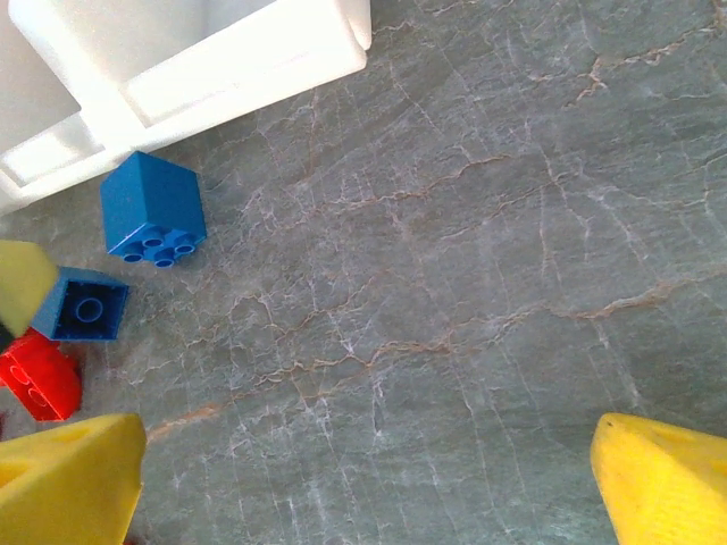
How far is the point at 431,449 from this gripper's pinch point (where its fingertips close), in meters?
0.06

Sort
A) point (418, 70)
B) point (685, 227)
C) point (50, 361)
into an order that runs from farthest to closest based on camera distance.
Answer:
point (50, 361) > point (418, 70) > point (685, 227)

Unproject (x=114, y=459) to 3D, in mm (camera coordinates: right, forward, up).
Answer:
(-48, 82, -36)

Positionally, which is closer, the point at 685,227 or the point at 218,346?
the point at 685,227

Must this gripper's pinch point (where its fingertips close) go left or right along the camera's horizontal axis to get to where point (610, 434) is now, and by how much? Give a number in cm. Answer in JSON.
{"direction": "right", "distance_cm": 4.8}

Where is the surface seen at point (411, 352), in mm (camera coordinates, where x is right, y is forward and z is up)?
(15, 150, -28)

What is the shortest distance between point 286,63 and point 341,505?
155 millimetres

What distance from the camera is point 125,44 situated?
0.19 metres

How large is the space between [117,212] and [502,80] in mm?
172

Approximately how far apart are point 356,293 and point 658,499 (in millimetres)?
109

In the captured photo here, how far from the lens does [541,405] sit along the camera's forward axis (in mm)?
127

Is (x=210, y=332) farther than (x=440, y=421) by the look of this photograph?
Yes

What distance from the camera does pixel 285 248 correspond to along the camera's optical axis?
18.6 centimetres

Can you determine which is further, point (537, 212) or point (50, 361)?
point (50, 361)

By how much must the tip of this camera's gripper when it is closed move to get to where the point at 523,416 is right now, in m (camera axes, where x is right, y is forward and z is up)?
(0.045, 0.035, -0.008)

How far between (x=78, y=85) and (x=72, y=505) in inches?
7.00

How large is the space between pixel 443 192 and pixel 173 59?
0.12m

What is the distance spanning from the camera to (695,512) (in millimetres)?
66

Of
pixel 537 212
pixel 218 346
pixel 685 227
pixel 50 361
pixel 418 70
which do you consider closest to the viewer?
pixel 685 227

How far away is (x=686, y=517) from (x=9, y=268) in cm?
18.9

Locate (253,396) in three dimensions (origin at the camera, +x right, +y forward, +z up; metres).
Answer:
(-0.047, 0.184, -0.053)

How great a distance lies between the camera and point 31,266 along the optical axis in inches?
6.14

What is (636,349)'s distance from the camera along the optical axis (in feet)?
0.38

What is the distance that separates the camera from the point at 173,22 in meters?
0.22

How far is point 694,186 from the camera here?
11.5 centimetres

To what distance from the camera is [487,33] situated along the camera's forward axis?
0.15 metres

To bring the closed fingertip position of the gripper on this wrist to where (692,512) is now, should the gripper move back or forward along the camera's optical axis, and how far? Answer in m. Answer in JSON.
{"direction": "back", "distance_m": 0.026}
